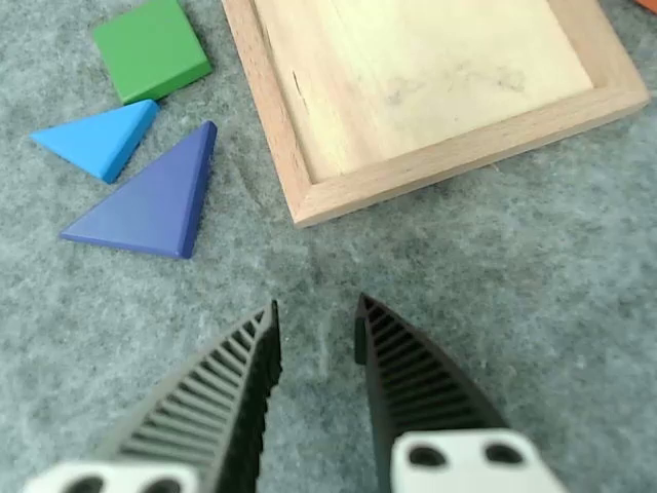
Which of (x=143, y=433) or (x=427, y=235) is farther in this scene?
(x=427, y=235)

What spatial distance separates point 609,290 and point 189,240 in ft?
0.414

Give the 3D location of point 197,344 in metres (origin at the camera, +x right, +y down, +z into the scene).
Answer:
(-0.041, 0.031, 0.147)

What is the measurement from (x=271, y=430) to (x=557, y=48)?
0.475ft

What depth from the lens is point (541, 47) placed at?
0.143 meters

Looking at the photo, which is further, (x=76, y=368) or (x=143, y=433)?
(x=76, y=368)

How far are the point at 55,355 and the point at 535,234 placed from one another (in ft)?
0.514

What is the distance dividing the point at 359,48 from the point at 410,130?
0.033 metres

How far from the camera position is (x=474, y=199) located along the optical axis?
0.142 metres

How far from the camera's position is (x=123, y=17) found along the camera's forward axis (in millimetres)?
162

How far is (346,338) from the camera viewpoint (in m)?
0.141

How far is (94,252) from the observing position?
15.7cm

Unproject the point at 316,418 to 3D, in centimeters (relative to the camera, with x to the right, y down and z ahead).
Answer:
(-0.3, 5.1, 13.8)

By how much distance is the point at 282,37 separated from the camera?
157 mm

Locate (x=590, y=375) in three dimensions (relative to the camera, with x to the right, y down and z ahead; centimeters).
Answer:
(7.3, 3.6, 13.0)

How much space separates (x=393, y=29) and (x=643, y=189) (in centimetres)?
9.0

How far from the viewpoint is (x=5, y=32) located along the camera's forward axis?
176 millimetres

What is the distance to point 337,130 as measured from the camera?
0.149m

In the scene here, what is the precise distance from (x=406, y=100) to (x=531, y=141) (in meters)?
0.040

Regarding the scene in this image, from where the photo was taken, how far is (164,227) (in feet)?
0.486

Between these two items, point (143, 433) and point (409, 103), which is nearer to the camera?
point (143, 433)
